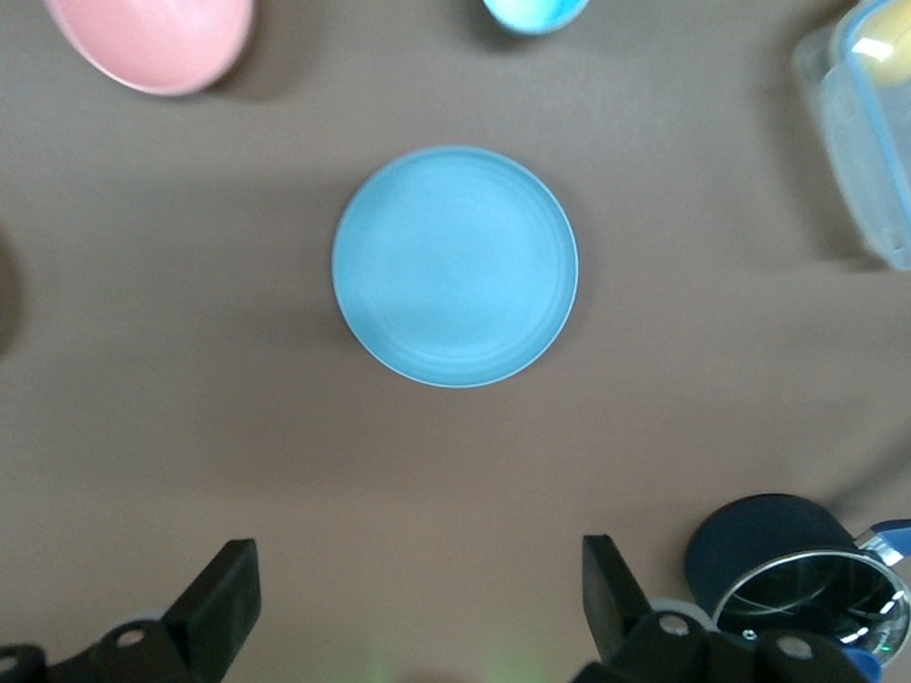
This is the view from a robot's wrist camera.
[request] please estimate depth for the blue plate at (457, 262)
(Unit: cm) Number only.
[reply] 46.5
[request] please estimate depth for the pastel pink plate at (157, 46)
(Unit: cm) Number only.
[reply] 40.2
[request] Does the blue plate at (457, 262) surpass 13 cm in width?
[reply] yes
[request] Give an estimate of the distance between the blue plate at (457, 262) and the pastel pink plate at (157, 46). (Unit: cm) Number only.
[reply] 27.5
